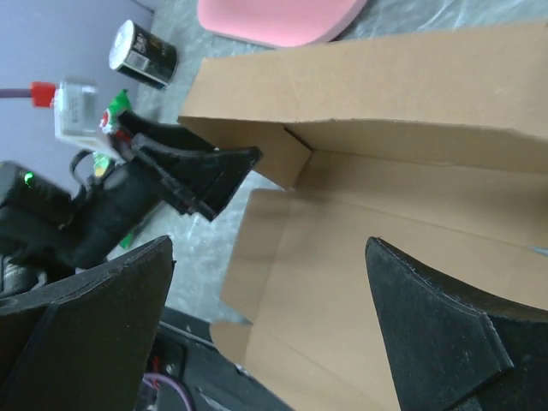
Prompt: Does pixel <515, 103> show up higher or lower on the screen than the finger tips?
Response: Higher

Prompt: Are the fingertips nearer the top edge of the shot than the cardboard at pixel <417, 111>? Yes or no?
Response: No

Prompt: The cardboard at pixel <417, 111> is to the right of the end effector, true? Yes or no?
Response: Yes

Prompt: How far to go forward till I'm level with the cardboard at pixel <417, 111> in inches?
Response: About 2.1 inches

